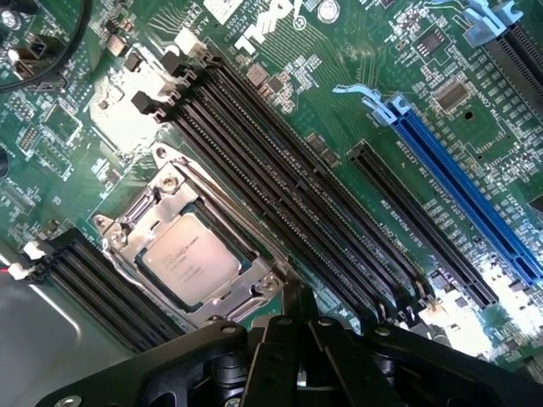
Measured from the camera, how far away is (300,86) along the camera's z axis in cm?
13.8

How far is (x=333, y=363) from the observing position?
0.270ft

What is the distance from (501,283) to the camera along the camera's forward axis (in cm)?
15.0

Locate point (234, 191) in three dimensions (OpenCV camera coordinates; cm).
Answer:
(-1.7, -0.8, 15.9)

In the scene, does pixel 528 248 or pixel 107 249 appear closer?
pixel 528 248

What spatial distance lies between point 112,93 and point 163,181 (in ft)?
0.155

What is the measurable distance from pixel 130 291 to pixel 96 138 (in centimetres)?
8.6

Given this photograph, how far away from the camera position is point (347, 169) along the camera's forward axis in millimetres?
146

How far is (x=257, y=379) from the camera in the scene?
2.94 inches

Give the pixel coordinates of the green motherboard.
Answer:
(281, 25)

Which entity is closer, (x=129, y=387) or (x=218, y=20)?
(x=129, y=387)

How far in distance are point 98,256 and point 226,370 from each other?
0.124 m

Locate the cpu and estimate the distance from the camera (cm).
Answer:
(191,259), 16.9 cm

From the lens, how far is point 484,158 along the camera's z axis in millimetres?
134

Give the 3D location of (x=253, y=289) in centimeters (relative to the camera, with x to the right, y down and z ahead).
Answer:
(-0.9, 4.2, 17.0)

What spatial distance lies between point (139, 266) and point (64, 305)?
0.223 feet

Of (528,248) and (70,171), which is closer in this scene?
(528,248)

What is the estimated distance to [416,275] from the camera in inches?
5.99

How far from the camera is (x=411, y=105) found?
0.435 feet
